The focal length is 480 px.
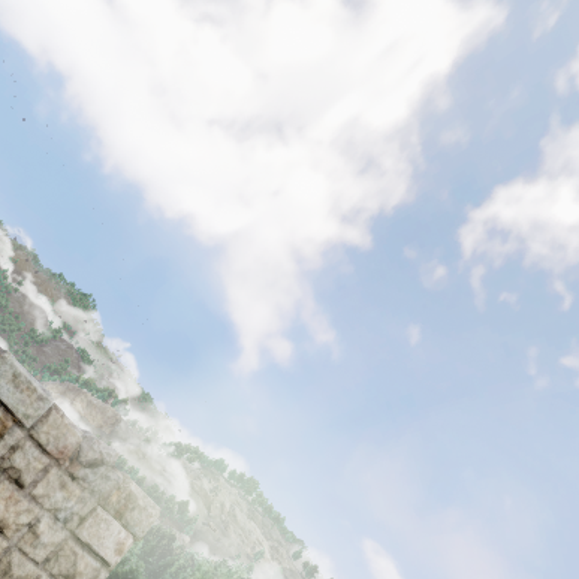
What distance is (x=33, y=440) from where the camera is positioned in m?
4.64

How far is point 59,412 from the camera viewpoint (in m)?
4.89

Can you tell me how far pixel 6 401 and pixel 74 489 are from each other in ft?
4.09

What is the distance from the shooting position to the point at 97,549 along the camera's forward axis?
4.91 metres

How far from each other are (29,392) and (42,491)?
1.07m

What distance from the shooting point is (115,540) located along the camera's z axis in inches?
199

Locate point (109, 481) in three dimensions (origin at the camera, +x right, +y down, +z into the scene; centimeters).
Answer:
(-211, 224, 516)

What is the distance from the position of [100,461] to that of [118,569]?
43595mm

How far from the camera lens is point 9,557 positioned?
4.34 metres

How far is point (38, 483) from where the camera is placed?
15.1 feet

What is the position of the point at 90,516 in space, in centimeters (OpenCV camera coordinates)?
(-224, 256, 490)

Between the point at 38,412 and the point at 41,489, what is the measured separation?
2.73 ft

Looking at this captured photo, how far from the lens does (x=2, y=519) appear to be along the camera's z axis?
4.34m

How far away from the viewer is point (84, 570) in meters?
4.83

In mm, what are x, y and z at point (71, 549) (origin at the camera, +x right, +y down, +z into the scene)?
(-2413, 2874, 4762)

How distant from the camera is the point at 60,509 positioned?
187 inches
